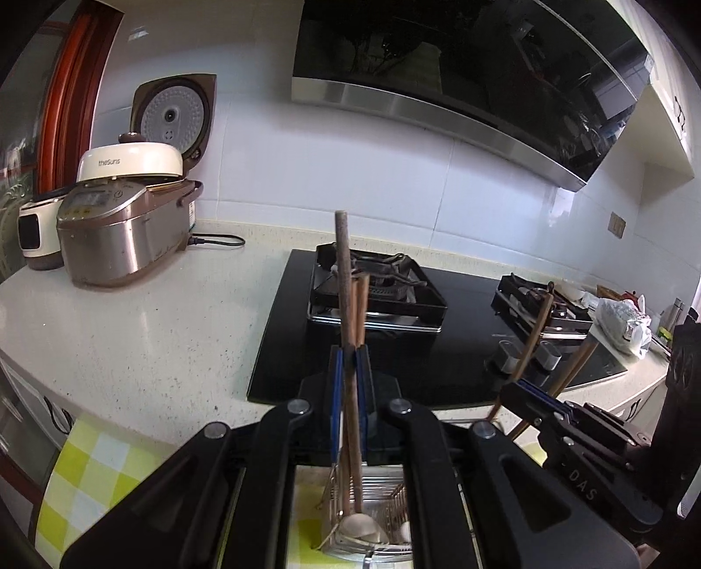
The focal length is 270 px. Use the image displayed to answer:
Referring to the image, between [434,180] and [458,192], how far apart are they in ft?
0.27

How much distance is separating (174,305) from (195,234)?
0.35 metres

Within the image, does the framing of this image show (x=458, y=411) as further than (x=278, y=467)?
Yes

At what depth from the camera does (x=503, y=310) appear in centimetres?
54.3

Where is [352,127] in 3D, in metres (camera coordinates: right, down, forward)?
(0.008, -0.404, 0.596)

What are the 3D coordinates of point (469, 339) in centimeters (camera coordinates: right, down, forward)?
(20.0, 8.6, 41.5)

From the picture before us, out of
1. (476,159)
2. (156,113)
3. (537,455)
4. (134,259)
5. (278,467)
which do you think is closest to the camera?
(278,467)

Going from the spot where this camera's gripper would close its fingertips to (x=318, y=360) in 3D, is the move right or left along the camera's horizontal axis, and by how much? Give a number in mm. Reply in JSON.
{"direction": "left", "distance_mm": 37}

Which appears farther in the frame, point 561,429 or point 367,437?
point 561,429

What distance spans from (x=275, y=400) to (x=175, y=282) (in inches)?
12.64

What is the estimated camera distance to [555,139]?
0.48 meters

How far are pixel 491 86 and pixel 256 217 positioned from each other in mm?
679

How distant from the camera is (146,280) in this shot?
40.6 centimetres

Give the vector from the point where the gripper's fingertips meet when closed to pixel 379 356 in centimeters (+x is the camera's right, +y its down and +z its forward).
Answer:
(4.0, 5.5, 21.4)

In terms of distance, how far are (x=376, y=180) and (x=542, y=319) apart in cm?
59.4

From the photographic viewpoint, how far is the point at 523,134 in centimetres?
49.5

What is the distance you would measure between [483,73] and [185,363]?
0.74 meters

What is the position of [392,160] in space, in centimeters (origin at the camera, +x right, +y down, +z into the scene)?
(11.3, -33.2, 64.3)

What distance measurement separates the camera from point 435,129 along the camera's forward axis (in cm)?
57.8

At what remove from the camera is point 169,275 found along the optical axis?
43.7 cm

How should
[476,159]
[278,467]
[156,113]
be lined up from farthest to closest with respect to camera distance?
[476,159] → [156,113] → [278,467]

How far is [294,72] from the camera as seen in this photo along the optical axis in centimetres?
42.6

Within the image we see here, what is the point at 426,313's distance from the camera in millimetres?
401

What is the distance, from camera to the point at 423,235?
29.30 inches

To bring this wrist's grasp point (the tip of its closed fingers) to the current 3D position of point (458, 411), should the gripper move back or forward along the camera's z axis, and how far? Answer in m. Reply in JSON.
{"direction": "forward", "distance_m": 0.145}

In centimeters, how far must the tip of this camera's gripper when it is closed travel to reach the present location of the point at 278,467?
7.8

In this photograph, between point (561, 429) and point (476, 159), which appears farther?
point (476, 159)
